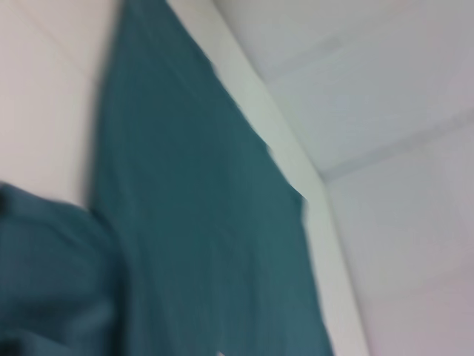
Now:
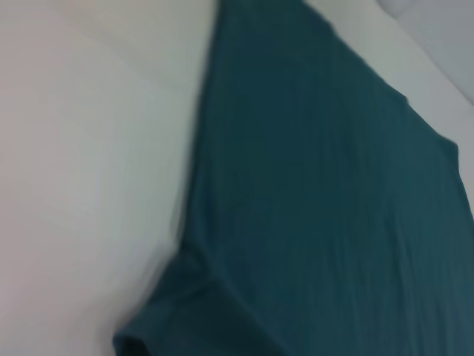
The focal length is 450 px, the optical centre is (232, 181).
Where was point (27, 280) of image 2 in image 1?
out of view
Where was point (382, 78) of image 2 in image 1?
[250, 125]
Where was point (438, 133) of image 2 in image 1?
[287, 182]
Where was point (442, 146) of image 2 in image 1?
[289, 193]
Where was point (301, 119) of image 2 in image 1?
[183, 132]
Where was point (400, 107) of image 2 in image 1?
[261, 152]
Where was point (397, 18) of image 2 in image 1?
[266, 83]
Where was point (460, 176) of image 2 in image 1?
[300, 221]
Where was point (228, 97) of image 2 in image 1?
[123, 91]
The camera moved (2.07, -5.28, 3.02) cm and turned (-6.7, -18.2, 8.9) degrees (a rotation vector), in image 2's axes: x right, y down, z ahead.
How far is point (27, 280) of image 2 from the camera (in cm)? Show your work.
Match in image 1: out of view, so can't triangulate
Depth by eye ≈ 21.0 cm
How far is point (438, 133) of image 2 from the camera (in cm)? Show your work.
Match in image 1: (287, 182)
Lens distortion: small
Without the rotation = (287, 182) rotated by (6.7, 18.2, -8.9) degrees = (439, 105)
Parallax in y = 105 − 133 = -28 px
Pixels from centre = 105 − 181 = -76 px
Depth = (focal length × move down − pixels from centre × move ahead) / parallax = (450 × (-5.28) − (-76) × 3.02) / (-28) = (-2376 − (-229.52)) / (-28) = -2146.48 / (-28) = 76.7 cm
